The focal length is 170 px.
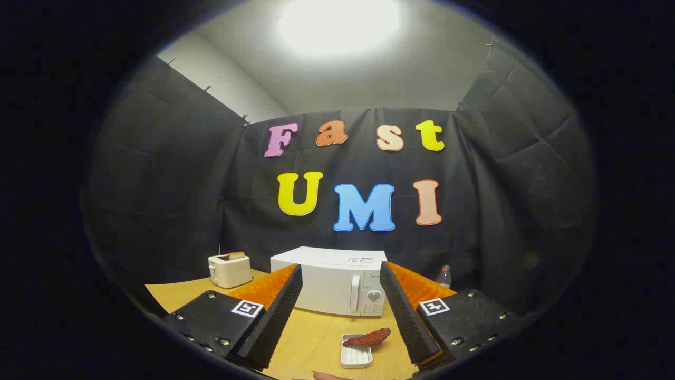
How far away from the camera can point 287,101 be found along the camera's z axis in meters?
2.30

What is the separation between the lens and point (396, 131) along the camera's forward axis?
1.06m

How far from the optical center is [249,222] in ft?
3.36

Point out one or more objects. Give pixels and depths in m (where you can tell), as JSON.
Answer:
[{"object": "wooden table", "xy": [316, 338]}, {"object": "small clear bottle", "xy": [444, 276]}, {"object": "small white dish", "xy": [355, 359]}, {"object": "cream toaster", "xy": [230, 269], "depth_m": 0.573}, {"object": "vertical handle", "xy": [354, 301], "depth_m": 0.435}, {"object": "white microwave", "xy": [331, 285], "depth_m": 0.468}]

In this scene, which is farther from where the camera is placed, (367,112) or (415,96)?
(415,96)

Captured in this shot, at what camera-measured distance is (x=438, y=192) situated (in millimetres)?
896

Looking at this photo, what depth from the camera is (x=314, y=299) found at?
0.47m

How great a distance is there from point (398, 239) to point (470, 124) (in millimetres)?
1011

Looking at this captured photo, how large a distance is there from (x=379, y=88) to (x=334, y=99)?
0.73 m

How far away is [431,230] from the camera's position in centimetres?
84.4

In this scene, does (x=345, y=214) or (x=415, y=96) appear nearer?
(x=345, y=214)

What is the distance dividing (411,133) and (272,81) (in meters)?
2.19

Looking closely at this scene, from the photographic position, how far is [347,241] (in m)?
0.91

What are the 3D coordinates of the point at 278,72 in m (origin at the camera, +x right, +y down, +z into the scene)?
(-0.877, -1.948, 1.640)

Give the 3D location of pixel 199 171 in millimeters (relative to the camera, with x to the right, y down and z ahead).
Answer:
(-960, -192, 854)

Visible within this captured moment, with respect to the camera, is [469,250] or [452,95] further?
[452,95]

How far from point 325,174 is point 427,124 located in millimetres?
849

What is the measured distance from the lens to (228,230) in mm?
1004
